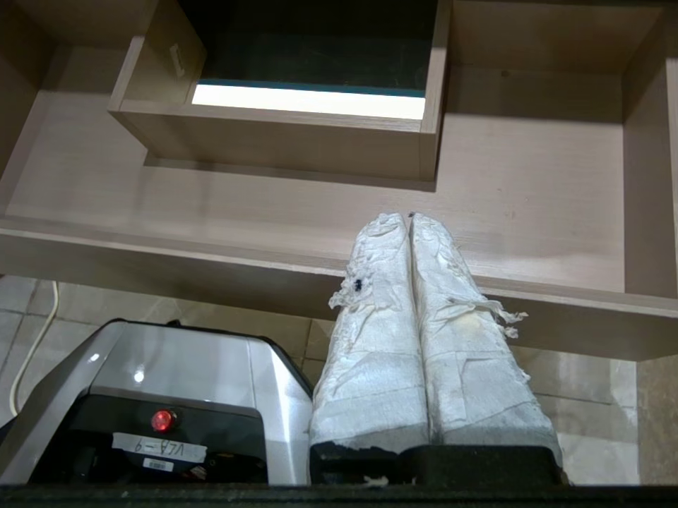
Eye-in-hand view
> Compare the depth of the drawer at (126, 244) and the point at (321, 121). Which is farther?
the point at (321, 121)
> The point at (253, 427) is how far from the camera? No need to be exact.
about 57 cm
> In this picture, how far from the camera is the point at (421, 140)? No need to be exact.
about 53 cm
